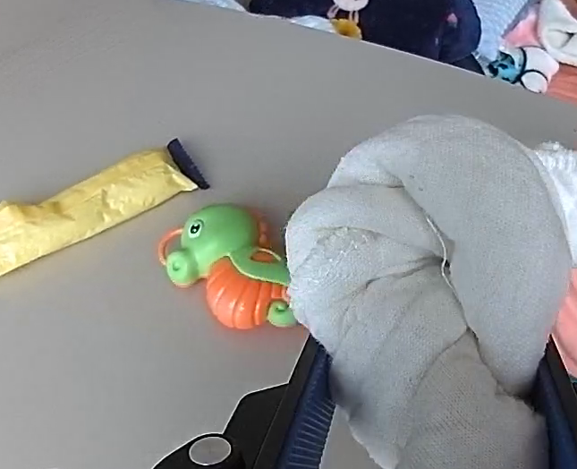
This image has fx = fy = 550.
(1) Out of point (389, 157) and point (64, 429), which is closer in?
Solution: Point (389, 157).
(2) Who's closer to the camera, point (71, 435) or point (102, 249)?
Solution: Point (71, 435).
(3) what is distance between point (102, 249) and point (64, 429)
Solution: 10.1cm.
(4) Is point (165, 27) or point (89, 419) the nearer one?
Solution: Point (89, 419).
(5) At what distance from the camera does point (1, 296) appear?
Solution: 26.1cm.
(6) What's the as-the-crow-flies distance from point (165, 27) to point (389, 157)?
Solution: 43.1cm.
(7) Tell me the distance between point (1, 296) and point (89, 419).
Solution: 9.1cm.
